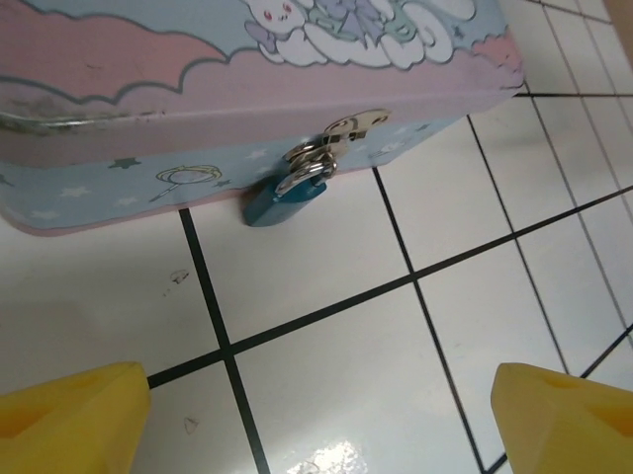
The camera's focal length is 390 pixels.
The Euclidean distance from pixel (287, 201) to the hasp at pixel (356, 122) measures 0.040m.
In this photo, of the pastel tin box at pixel (198, 88) and the hasp at pixel (356, 122), the one closer to the camera is the pastel tin box.
The extra depth of the silvery shackle at pixel (311, 171) over pixel (161, 116) is 0.054m.
As the crow flies, the padlock at pixel (285, 200) to the pastel tin box at pixel (198, 88) is 0.065m.
